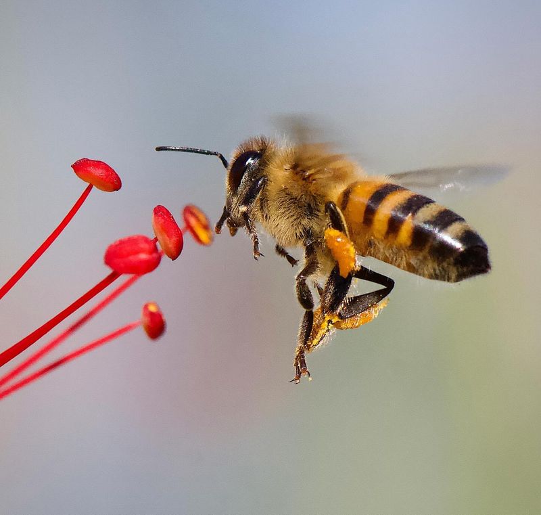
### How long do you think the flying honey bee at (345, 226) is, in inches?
roughly 0.6 inches

